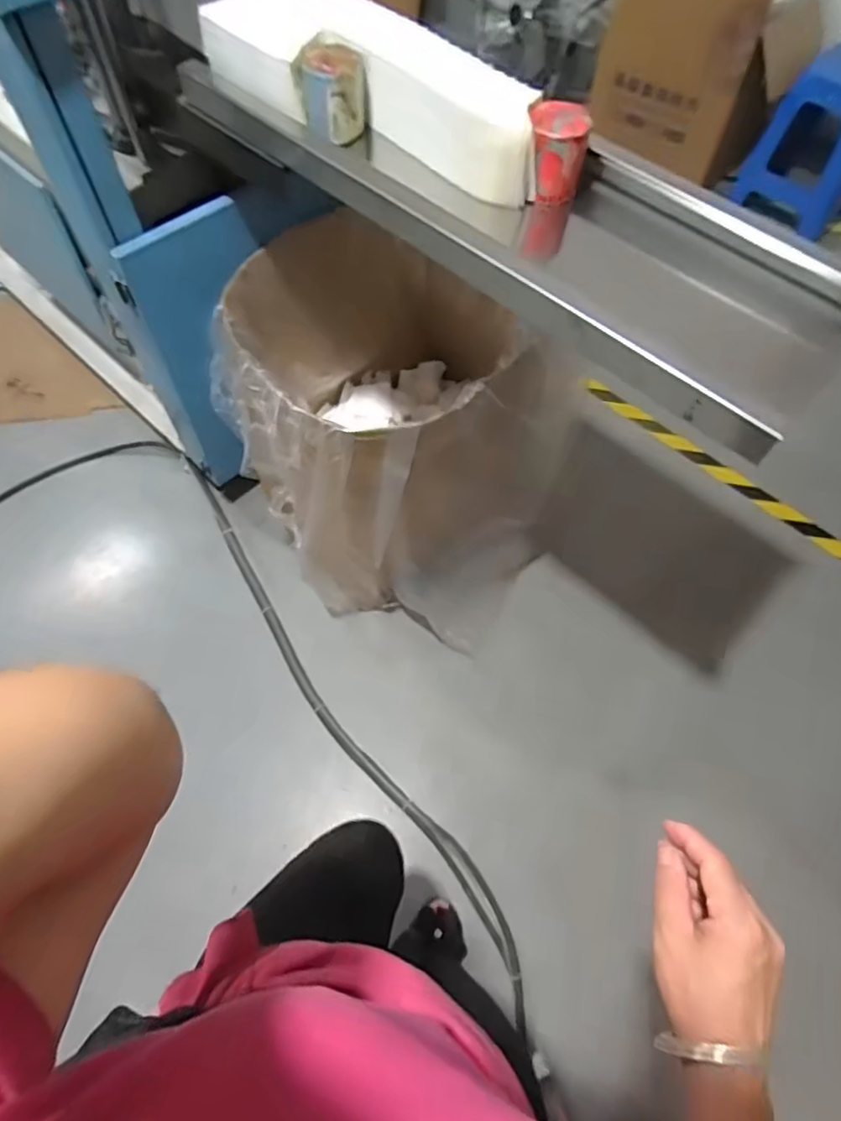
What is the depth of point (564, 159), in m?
0.781
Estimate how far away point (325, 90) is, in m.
0.829
